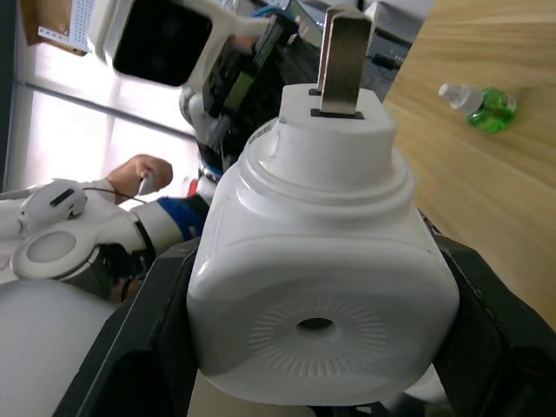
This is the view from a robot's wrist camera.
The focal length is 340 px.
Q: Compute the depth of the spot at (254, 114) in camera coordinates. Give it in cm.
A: 17.4 cm.
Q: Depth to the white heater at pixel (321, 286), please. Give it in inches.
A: 2.6 in.
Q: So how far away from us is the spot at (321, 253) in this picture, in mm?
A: 62 mm.
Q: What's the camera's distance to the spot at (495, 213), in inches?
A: 13.5 in.
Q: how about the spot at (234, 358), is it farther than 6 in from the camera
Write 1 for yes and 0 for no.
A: 0
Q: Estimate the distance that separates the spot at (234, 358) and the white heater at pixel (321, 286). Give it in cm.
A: 2.9 cm.
